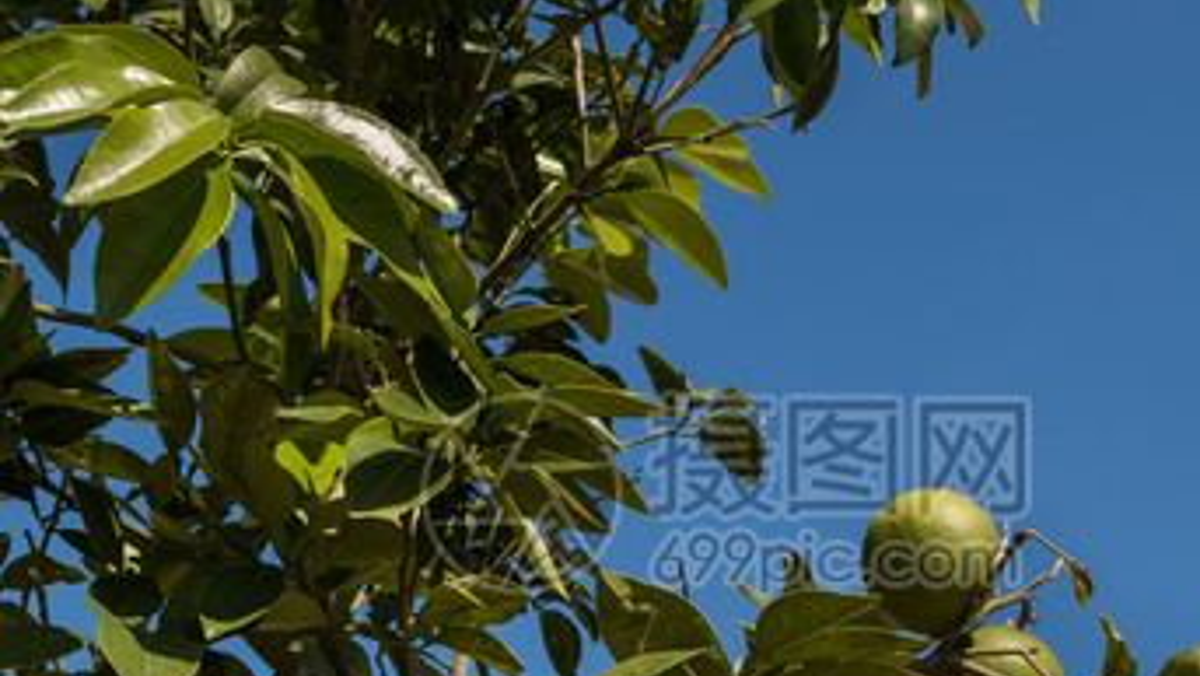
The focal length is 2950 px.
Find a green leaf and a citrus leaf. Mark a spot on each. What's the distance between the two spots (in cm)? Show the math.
Green leaf: at (358, 141), depth ≈ 119.2 cm
Citrus leaf: at (159, 239), depth ≈ 118.3 cm
Offset in the image plane ≈ 8.9 cm
Depth offset = 119.2 − 118.3 = 0.9 cm
Straight-line distance = √(offset in the image plane² + depth offset²) = √(8.9² + 0.9²) = 8.9 cm
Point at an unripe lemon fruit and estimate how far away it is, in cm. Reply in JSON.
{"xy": [928, 558], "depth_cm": 146.3}
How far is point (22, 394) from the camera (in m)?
1.427
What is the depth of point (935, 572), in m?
1.461
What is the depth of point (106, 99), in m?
1.172
